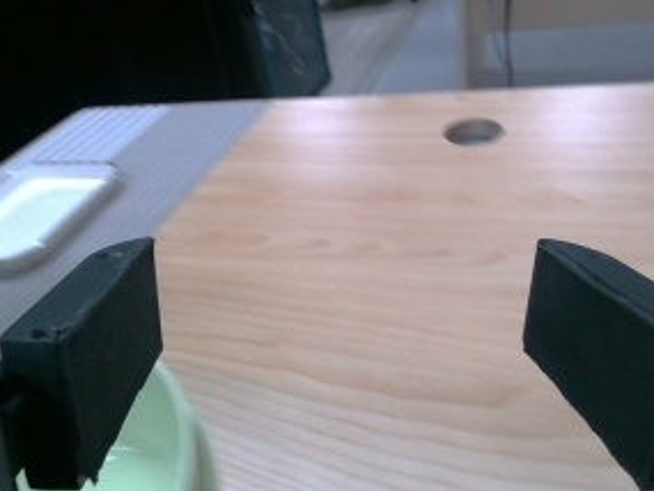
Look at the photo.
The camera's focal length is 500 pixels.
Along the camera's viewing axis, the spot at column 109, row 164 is 488 mm out.
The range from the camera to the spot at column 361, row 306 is 308 mm.
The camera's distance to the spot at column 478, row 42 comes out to 1574 mm.
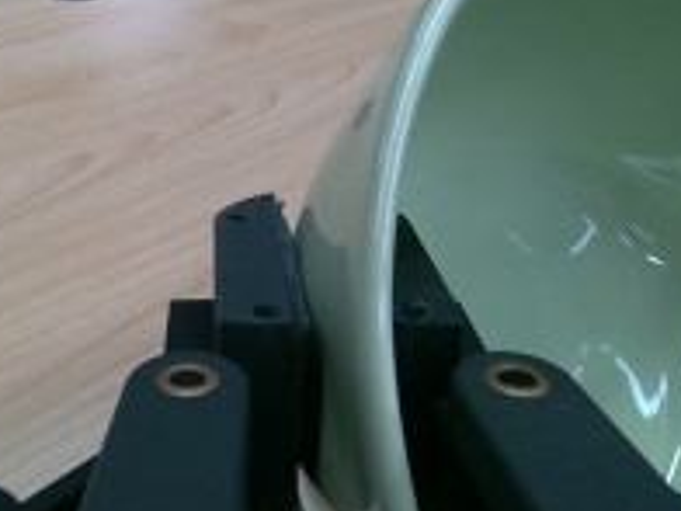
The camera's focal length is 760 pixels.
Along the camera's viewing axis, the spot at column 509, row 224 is 179 mm out.
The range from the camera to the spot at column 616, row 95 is 176 mm.
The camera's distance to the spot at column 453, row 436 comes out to 73 mm.
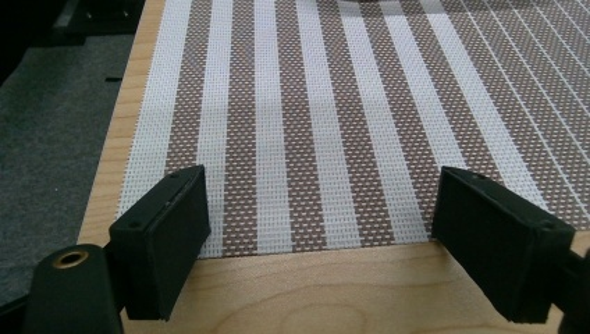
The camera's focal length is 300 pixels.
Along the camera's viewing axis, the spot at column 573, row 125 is 123 mm out.
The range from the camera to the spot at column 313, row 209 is 105 mm.
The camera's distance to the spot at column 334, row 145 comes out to 118 mm.
